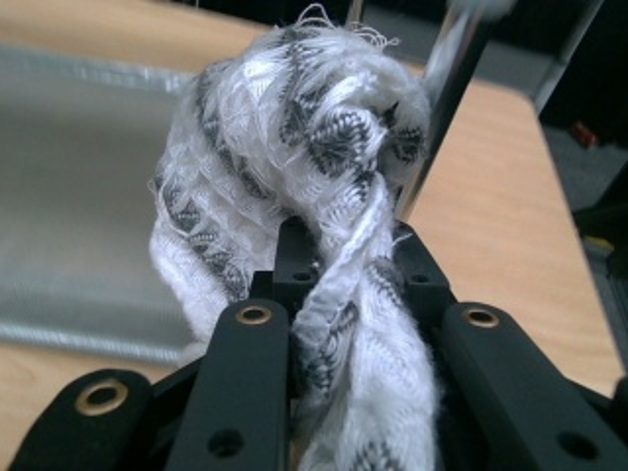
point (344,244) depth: 0.088 m.
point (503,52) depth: 1.508 m.
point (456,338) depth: 0.071 m.
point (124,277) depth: 0.220 m.
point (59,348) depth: 0.187 m.
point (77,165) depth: 0.276 m.
